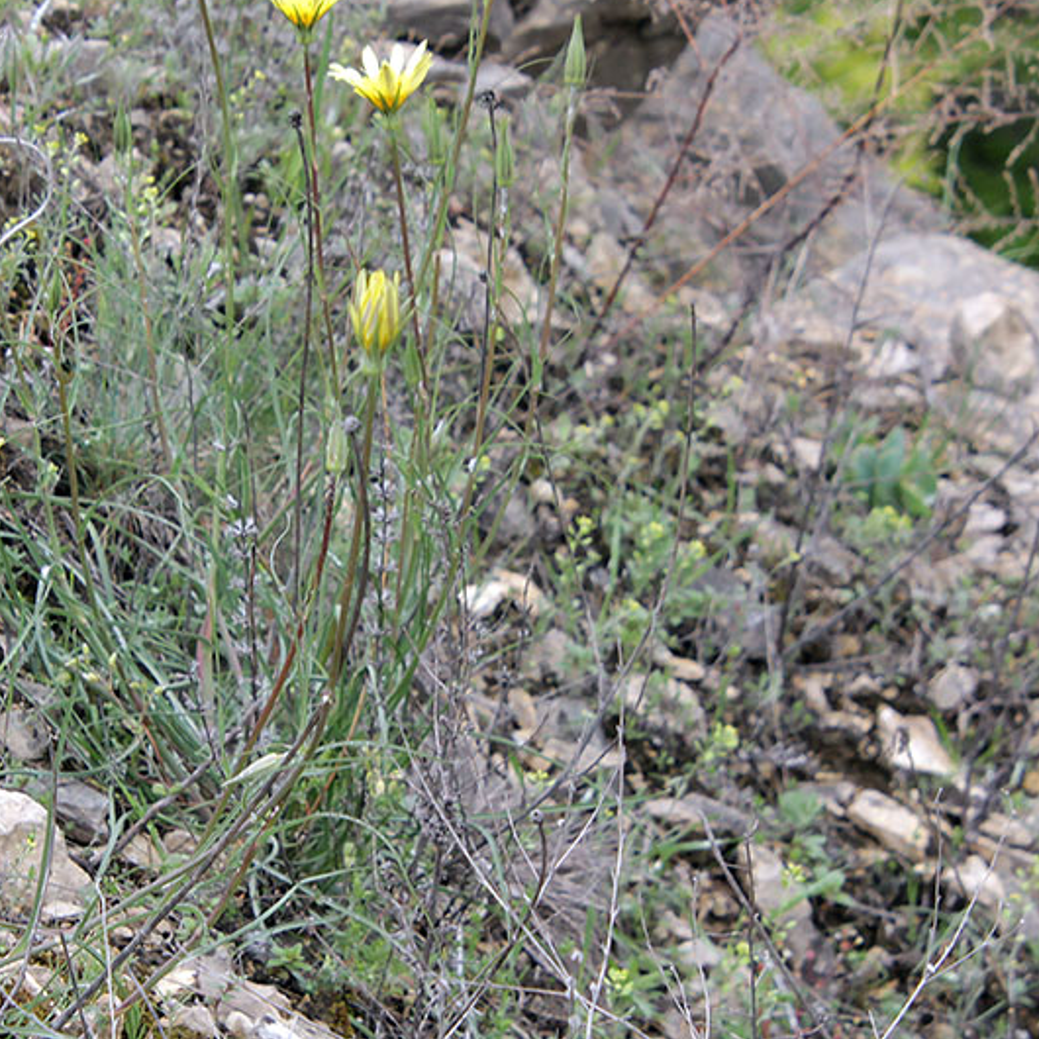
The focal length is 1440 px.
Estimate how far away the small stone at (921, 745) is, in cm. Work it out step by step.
Edge pixels: (879, 706), (954, 773)
Physical size ≈ 18.4 cm
Size in the image = √((954 − 879)² + (773 − 706)²) = 101 px
Depth = focal length × physical size ÷ size in the image = 1440 × 18.4 ÷ 101 = 262.3 cm
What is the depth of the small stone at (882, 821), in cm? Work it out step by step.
Edge pixels: (851, 797), (928, 848)
Physical size ≈ 15.8 cm
Size in the image = √((928 − 851)² + (848 − 797)²) = 92 px
Depth = focal length × physical size ÷ size in the image = 1440 × 15.8 ÷ 92 = 247.3 cm
